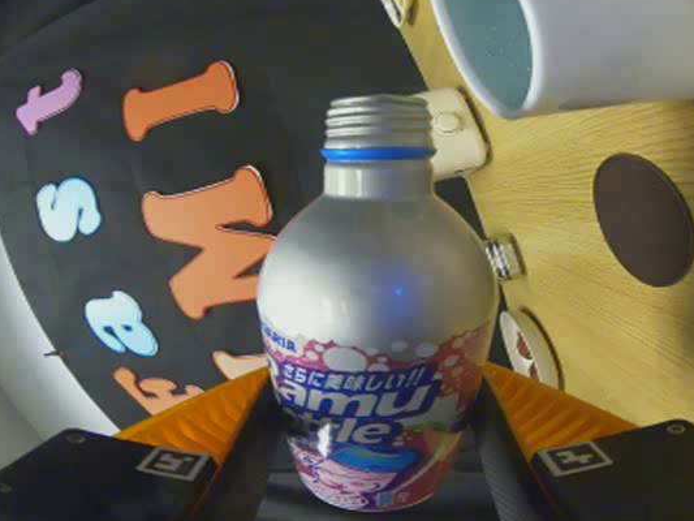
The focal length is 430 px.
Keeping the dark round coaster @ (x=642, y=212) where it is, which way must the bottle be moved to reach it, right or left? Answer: right
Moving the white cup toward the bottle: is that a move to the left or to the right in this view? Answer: left
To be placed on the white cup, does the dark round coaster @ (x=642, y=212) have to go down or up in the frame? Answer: up
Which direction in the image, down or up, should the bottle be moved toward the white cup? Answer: up
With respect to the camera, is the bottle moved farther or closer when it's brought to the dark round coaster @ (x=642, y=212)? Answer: farther
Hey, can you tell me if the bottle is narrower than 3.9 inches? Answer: yes
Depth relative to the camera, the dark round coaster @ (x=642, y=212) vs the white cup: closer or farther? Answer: farther
